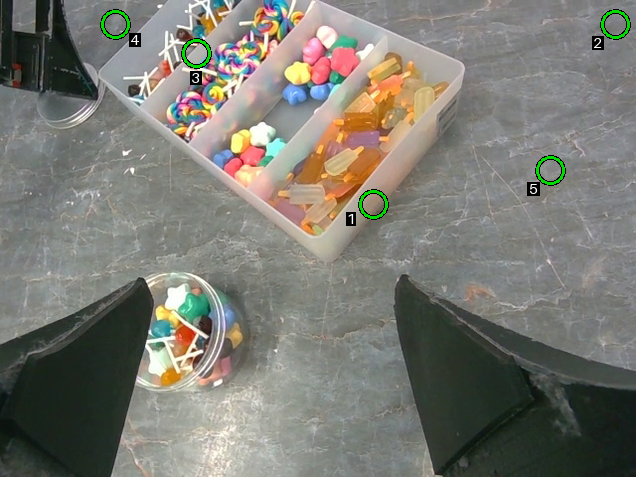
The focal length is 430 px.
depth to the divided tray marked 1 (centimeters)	33.6
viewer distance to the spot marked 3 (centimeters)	38.5
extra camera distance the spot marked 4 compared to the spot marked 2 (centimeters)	12.8
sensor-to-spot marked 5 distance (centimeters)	34.0
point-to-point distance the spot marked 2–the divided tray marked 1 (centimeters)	25.1
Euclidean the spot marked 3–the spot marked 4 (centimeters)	20.2
